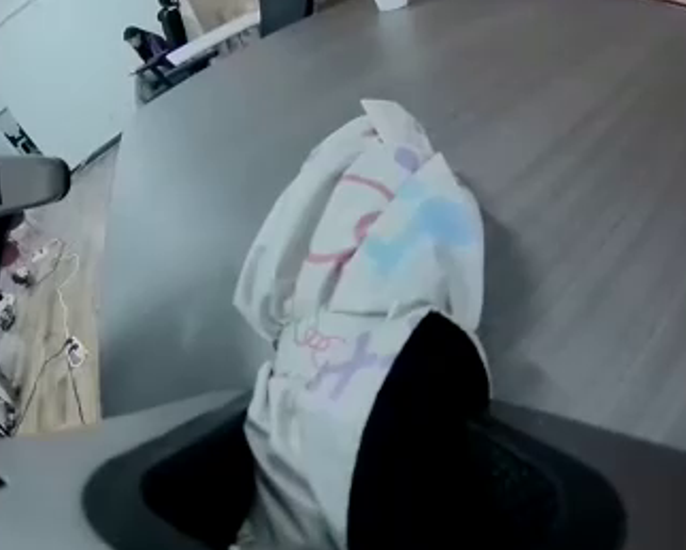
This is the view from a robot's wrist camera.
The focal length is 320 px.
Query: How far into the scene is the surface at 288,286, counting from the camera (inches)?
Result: Around 4.3 inches
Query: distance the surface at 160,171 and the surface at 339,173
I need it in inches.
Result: Around 12.9 inches
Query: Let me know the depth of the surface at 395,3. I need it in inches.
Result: Around 19.2 inches
